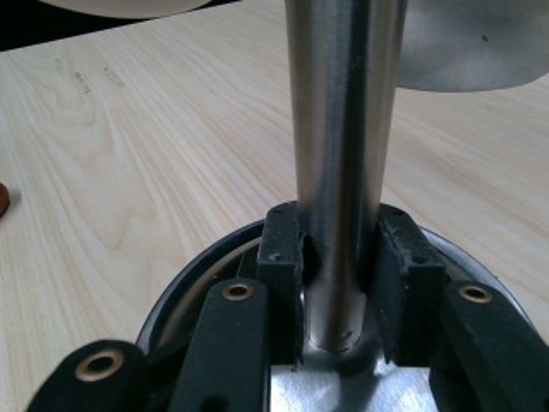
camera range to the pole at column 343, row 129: 0.06m
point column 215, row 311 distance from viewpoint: 0.06m
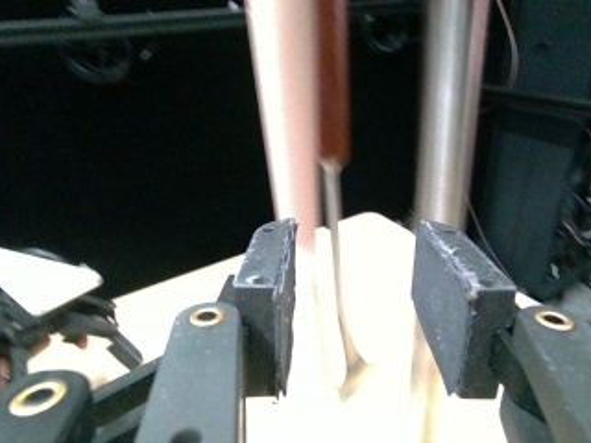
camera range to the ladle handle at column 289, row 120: 0.17m
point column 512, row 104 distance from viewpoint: 1.18m
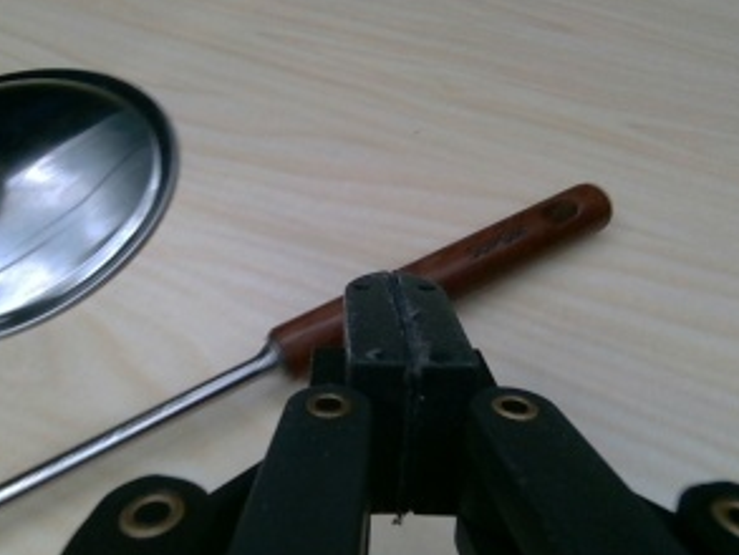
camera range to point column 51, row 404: 0.17m
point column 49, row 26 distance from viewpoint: 0.28m
